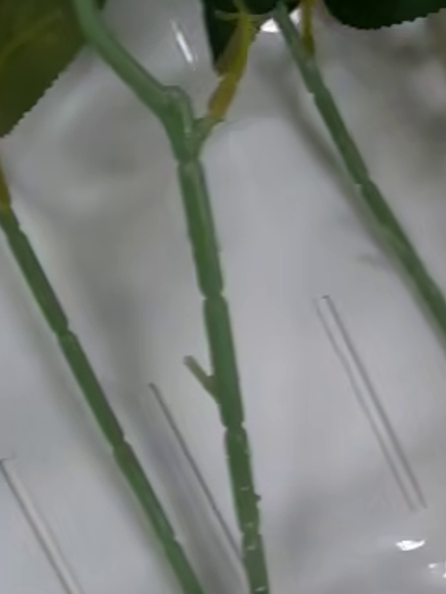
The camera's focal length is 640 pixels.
Query: Point (x=249, y=339) is less than 0.1 metres from camera, true? Yes or no?
Result: no
Query: How far does point (x=424, y=86) lie from the point of view of this shot? Give it in metres. Roughly is fine.
Result: 0.21
Query: If I'm looking through this camera, how far away is point (x=239, y=331)? Give it in metres. Roughly is fine.
Result: 0.19
Query: Camera-to-point (x=115, y=583) range? Give it in metres. Roughly is fine.
Result: 0.18
Query: What is the depth value of point (x=143, y=120)? Give it in metres. Roughly is fine.
Result: 0.19
Query: For this image, determine the depth of point (x=427, y=83). Give it in metres. Roughly is fine.
Result: 0.21
Query: What distance is point (x=283, y=320) from the camera at? Give it in metres. Roughly is fine.
Result: 0.19
